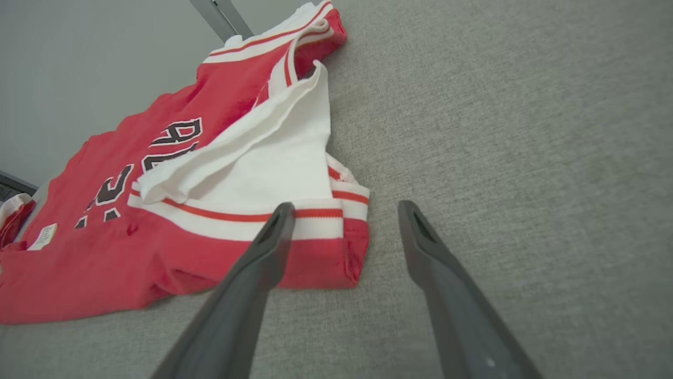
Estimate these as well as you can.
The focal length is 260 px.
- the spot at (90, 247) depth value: 20.0 cm
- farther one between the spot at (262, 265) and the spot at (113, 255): the spot at (113, 255)
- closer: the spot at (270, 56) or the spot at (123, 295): the spot at (123, 295)
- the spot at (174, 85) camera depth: 69.6 cm
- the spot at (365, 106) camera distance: 15.8 cm
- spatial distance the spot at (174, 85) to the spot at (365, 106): 74.7 cm
